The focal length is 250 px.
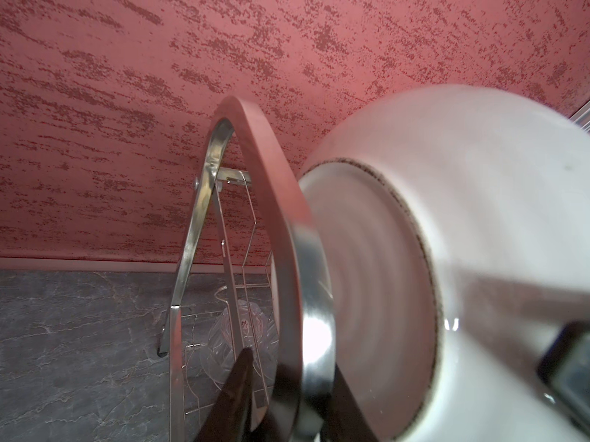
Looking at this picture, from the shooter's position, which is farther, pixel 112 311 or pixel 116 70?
pixel 112 311

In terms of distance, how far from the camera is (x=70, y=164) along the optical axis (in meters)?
0.313

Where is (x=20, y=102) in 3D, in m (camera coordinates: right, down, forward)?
(-0.295, -0.119, 0.253)

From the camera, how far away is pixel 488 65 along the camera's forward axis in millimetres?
395

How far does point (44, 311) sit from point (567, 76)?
946mm

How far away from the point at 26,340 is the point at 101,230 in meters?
0.164

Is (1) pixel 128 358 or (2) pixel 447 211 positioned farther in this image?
(1) pixel 128 358

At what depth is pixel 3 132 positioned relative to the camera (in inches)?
10.51

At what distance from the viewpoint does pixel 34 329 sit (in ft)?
1.096

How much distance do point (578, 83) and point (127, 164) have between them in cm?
80.7

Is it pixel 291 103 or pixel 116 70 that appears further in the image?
pixel 291 103

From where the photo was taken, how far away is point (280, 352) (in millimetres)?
72

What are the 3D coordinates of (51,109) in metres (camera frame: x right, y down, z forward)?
(-0.272, -0.117, 0.265)

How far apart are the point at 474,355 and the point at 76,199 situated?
0.468m

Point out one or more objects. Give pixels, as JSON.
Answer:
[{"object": "dish rack", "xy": [311, 306]}]

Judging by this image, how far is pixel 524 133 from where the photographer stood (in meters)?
0.082

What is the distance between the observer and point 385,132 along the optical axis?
111 mm

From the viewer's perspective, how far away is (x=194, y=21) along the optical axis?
24.8 cm
